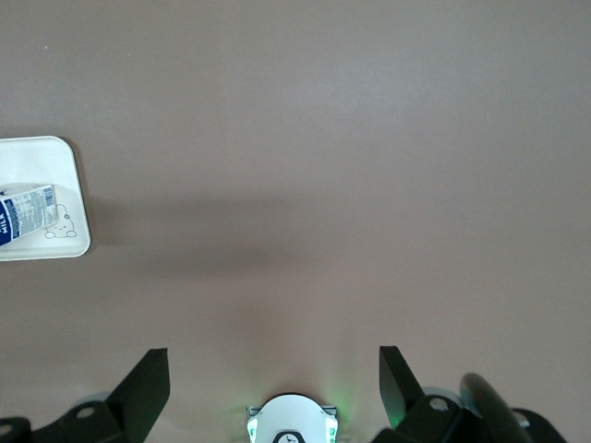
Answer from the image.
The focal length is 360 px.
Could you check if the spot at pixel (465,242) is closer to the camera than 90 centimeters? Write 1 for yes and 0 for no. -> 1
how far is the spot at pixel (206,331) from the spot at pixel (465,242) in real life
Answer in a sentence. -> That's roughly 52.0 centimeters.
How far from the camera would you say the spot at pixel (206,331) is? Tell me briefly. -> Estimated at 70.2 centimeters.
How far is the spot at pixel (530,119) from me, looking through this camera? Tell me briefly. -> Depth: 59.2 centimeters.
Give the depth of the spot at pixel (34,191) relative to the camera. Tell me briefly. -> About 58.6 centimeters.
